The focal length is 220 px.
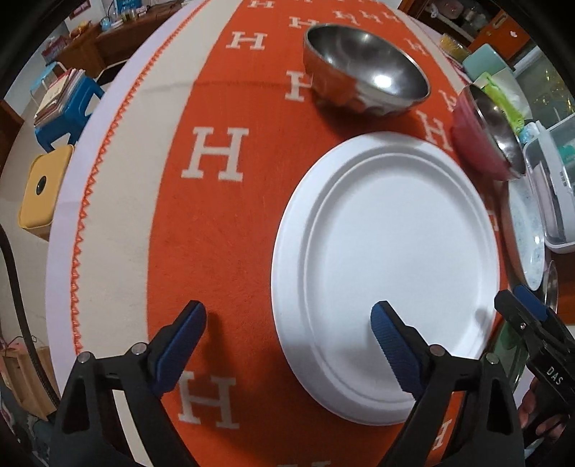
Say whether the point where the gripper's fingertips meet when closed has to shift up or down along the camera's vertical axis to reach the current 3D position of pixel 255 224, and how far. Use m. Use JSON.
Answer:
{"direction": "up", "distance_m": 0.046}

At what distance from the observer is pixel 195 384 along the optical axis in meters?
0.110

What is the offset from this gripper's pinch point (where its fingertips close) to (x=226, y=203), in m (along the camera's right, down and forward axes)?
(-0.037, -0.060, 0.002)

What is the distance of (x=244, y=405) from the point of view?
112mm

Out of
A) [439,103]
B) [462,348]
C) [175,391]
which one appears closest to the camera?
[175,391]

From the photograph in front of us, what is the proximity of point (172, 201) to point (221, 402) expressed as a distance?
0.439 feet

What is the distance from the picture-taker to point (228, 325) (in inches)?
4.74

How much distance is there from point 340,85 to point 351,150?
0.147 feet

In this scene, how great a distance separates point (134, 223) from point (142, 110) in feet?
0.348

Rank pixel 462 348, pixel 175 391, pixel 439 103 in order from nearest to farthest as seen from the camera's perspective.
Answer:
pixel 175 391 → pixel 462 348 → pixel 439 103

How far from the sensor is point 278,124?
147 millimetres

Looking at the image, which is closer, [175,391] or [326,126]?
[175,391]

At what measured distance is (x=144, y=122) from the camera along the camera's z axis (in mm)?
133

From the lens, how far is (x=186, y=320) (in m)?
0.089

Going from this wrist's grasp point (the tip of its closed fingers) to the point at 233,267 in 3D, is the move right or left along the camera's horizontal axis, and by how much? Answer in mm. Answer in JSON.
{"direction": "left", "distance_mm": 31}

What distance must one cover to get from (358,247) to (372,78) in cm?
14.8

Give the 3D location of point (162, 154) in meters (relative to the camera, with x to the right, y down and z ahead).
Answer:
(-0.088, -0.064, 0.131)

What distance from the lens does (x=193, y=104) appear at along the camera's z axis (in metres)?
0.141

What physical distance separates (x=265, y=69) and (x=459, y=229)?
9.01 inches

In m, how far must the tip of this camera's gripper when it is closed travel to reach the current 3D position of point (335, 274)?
0.034

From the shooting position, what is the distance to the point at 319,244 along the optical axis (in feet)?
0.413

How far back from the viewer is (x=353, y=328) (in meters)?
0.127

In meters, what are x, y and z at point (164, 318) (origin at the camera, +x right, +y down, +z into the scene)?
(-0.075, 0.046, 0.115)

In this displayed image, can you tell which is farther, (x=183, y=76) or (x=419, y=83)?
(x=183, y=76)

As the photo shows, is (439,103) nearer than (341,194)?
No

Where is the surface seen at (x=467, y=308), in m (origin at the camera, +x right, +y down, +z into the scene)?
(0.163, 0.058, 0.144)

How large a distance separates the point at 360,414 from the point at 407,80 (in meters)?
0.262
